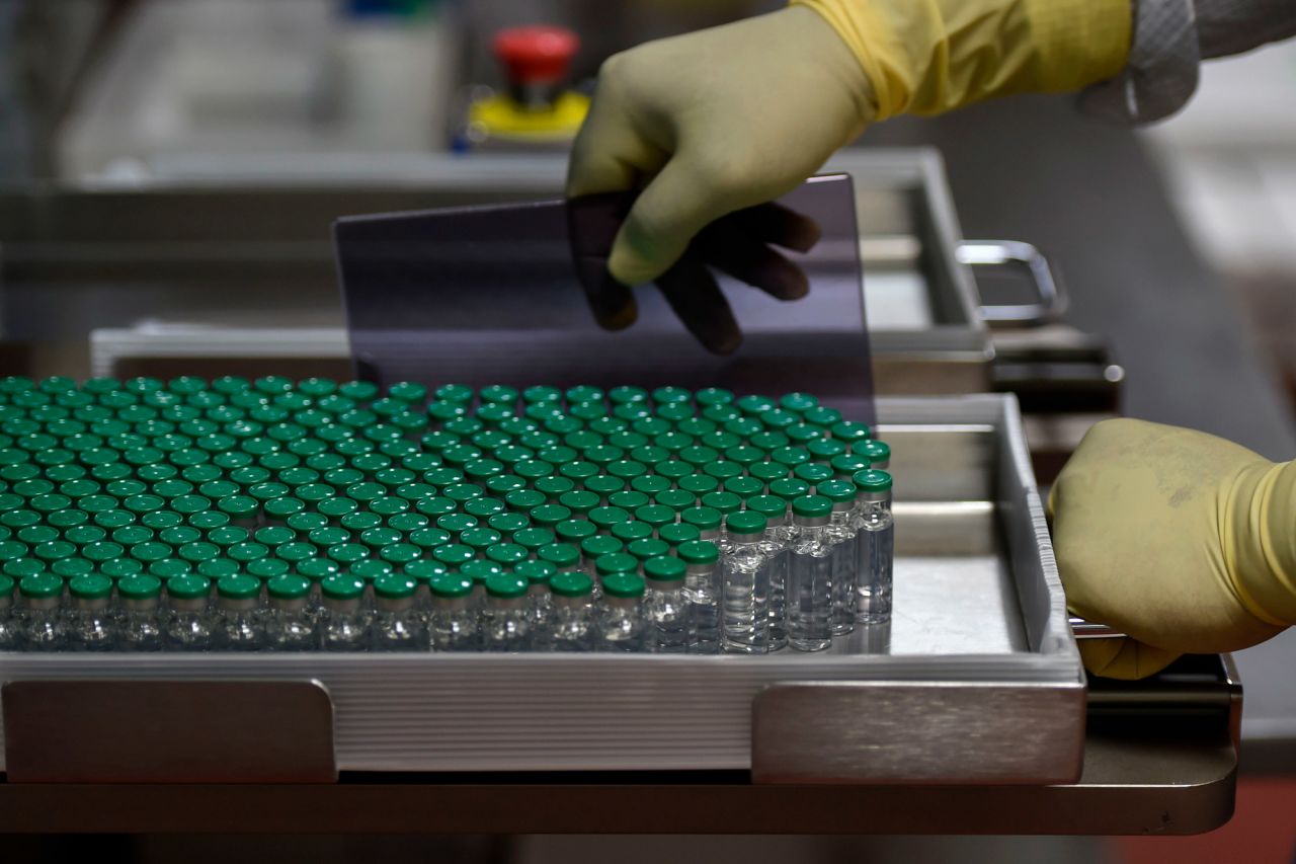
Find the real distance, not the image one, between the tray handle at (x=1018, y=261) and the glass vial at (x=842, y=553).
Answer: Roughly 0.313 m.
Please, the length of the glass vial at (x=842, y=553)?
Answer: Roughly 0.047 m.
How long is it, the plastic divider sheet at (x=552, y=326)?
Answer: Roughly 0.181 m.
